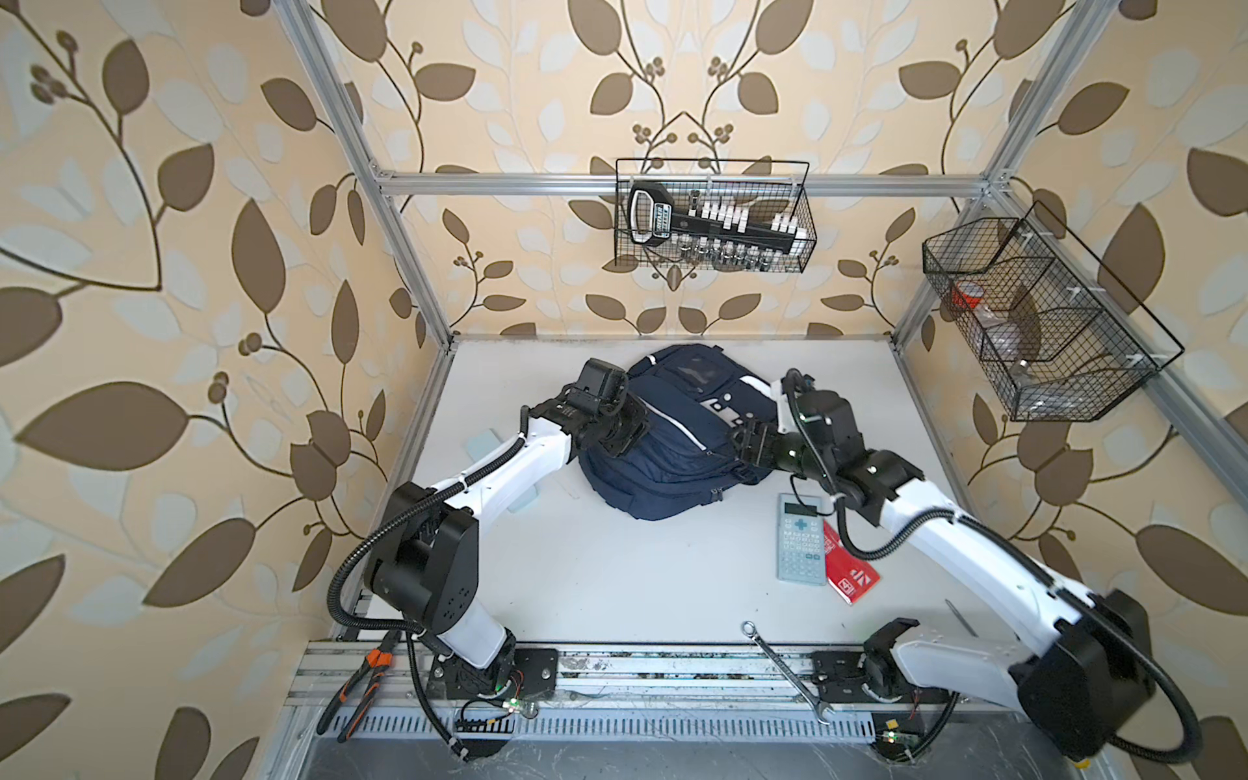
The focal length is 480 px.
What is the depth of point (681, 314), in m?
1.213
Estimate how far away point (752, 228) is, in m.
0.845
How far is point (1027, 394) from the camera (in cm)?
65.0
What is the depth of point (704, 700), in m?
0.740
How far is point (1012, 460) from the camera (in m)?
0.893
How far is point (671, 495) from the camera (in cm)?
84.4
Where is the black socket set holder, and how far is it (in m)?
(653, 217), 0.876 m
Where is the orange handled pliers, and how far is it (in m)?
(368, 693), 0.724 m
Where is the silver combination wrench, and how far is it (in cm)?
(749, 628), 80.0 cm
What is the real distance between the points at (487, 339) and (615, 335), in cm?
33.3
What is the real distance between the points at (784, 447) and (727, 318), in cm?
60.2
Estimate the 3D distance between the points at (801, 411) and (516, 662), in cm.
58.5
